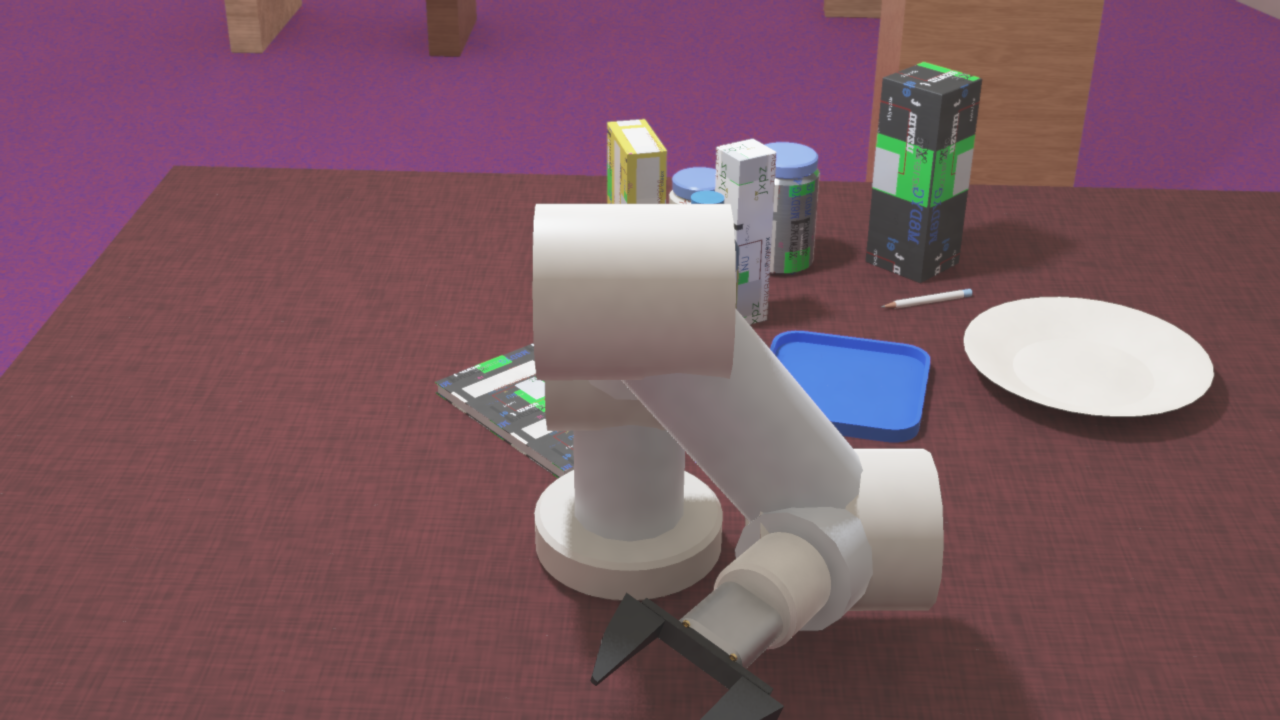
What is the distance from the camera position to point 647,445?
105.5cm

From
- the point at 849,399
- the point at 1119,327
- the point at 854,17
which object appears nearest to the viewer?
the point at 849,399

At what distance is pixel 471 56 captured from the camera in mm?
4300

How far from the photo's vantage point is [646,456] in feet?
3.48

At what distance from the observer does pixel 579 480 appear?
3.590 ft

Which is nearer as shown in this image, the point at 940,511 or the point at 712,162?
the point at 940,511

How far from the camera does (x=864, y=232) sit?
1653 mm

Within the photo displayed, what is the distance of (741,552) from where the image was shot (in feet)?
3.19

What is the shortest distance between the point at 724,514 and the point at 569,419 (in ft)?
0.68

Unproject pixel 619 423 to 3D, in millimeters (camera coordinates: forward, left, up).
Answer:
(1040, 14, -45)

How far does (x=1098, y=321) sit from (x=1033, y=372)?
11.6cm

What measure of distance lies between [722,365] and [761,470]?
0.09 m

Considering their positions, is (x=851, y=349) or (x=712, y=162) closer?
(x=851, y=349)

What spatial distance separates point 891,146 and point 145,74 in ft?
10.33

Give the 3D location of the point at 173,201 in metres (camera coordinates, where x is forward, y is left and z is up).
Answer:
(1.710, 0.538, 0.183)

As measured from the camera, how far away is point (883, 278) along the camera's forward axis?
155.4 cm

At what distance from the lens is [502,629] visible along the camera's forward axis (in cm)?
106.0
